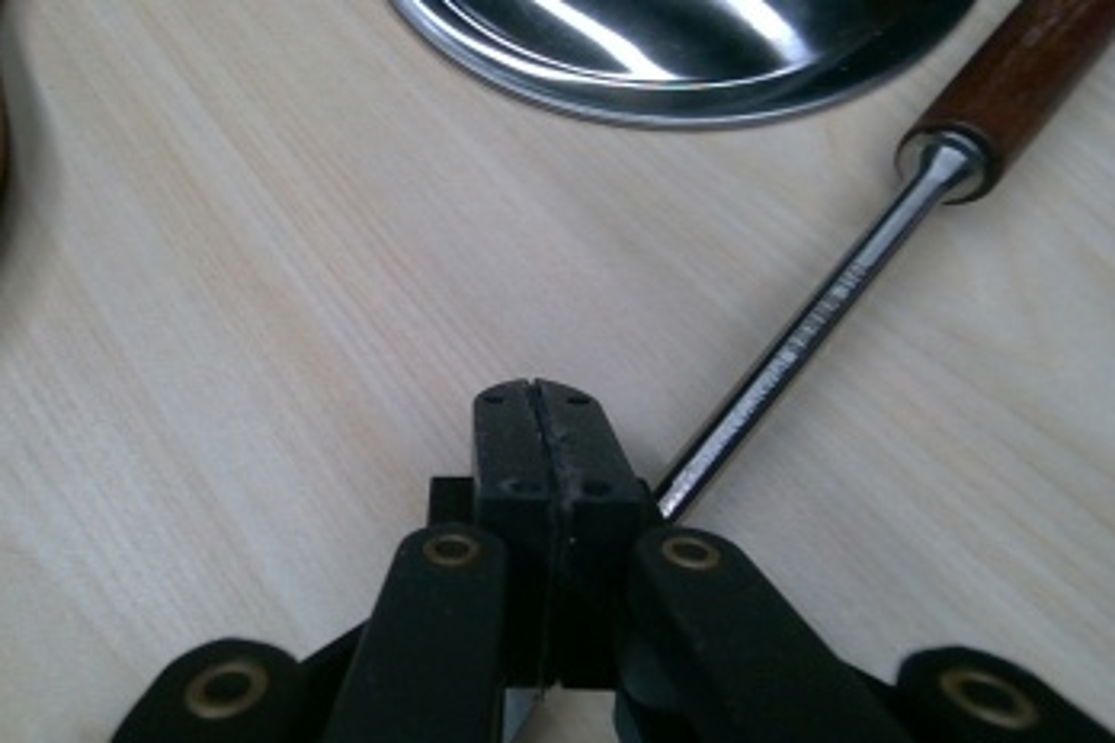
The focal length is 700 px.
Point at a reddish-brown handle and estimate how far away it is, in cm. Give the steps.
Pixel: (1014, 81)
Edge pixels: (986, 43), (1058, 102)
Span in pixels = √((1058 - 986)² + (102 - 43)²) = 93 px
True span ≈ 1.6 cm
Distance from the camera = focal length × true span / span in pixels = 700 × 1.6 / 93 = 12.0 cm
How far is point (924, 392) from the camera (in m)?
0.121
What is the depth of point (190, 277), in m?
0.136
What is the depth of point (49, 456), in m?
0.125
